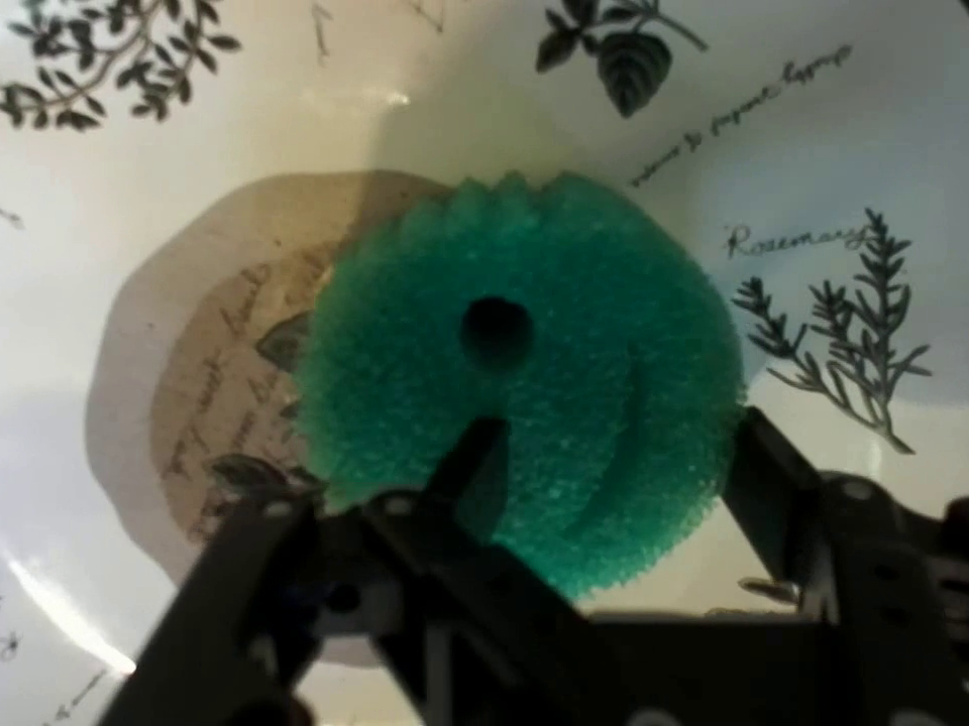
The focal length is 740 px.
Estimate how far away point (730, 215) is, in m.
0.17
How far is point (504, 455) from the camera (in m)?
0.15
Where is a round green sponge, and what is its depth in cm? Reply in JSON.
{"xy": [522, 309], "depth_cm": 15.1}
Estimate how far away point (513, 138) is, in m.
0.17
